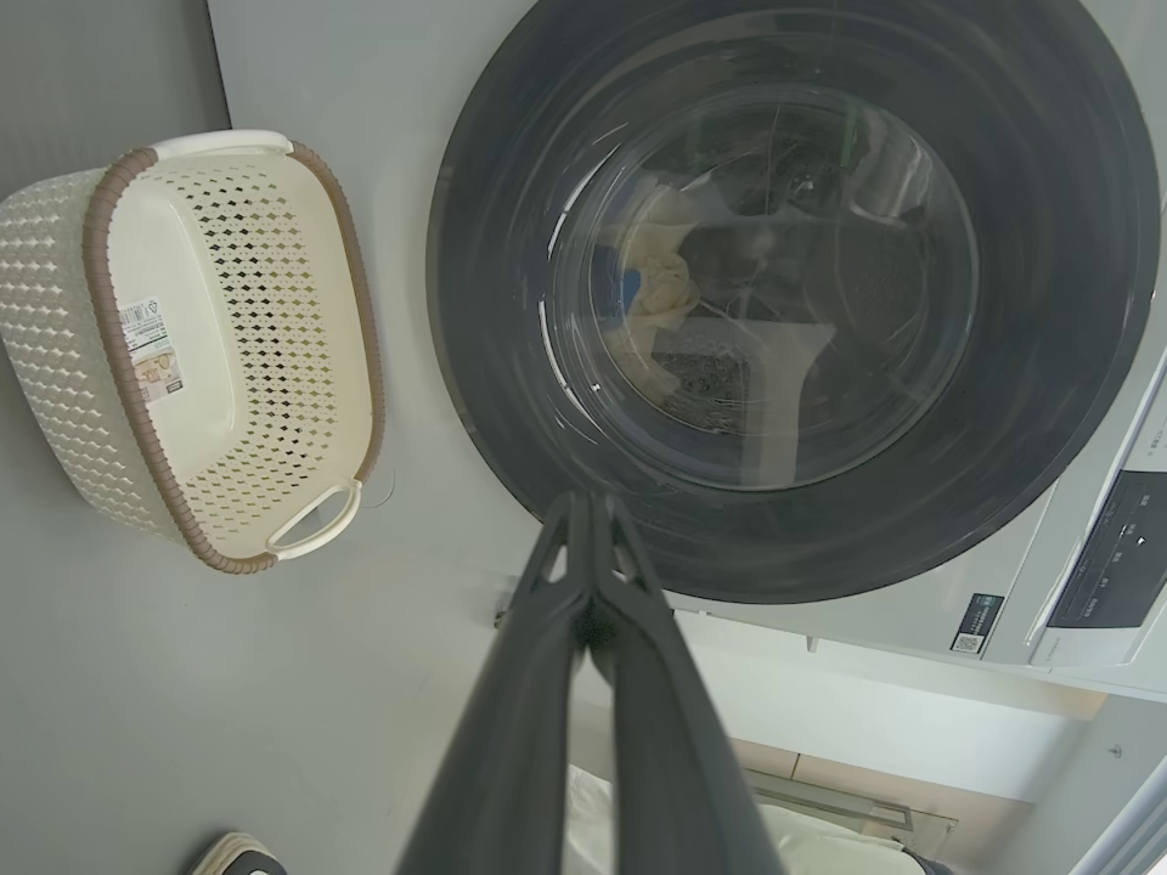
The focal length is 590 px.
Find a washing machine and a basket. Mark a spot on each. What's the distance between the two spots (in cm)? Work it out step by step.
Washing machine: at (847, 208), depth ~ 42.0 cm
Basket: at (173, 269), depth ~ 50.1 cm
Offset in the image plane ~ 54.2 cm
Depth offset = 50.1 - 42.0 = 8.1 cm
Straight-line distance = sqrt(offset in the image plane**2 + depth offset**2) = sqrt(54.2**2 + 8.1**2) = 54.8 cm
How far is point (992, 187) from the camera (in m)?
0.361
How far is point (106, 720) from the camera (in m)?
0.497
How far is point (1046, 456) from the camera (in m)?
0.405
